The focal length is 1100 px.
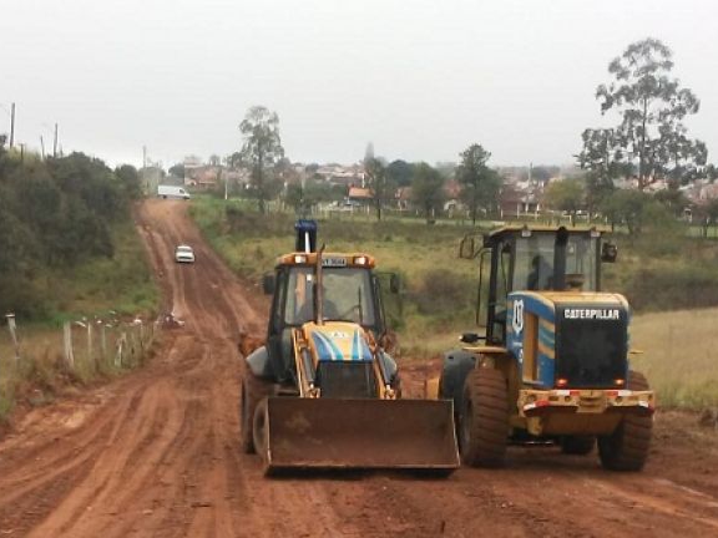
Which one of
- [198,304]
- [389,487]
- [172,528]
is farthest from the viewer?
[198,304]

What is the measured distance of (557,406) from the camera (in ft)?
38.6

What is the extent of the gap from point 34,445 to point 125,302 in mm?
36260

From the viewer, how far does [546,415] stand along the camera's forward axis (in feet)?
39.1

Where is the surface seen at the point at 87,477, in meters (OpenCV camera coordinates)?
(-3.02, 2.33, 12.33)

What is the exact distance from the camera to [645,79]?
2826 inches

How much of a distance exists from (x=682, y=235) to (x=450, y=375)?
46776mm

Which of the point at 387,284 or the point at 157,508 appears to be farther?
the point at 387,284

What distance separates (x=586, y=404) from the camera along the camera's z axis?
38.9 ft

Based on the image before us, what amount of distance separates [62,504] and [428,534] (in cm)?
376

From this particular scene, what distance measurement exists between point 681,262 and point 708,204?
1770cm

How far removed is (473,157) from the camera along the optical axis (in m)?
67.8

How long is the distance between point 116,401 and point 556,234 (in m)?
11.6

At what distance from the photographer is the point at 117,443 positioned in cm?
1570

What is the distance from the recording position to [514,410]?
12711mm

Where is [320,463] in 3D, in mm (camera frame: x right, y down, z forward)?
(-401, 2060, 11666)

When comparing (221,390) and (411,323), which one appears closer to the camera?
(221,390)

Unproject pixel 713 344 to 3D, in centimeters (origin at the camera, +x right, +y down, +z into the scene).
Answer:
(817, 174, 2542)

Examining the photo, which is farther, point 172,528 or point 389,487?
point 389,487

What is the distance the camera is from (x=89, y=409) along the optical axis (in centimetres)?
2030

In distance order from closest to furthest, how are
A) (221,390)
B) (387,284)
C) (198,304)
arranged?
(221,390), (387,284), (198,304)

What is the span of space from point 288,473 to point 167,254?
59.0 metres

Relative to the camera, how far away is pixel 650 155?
72539mm
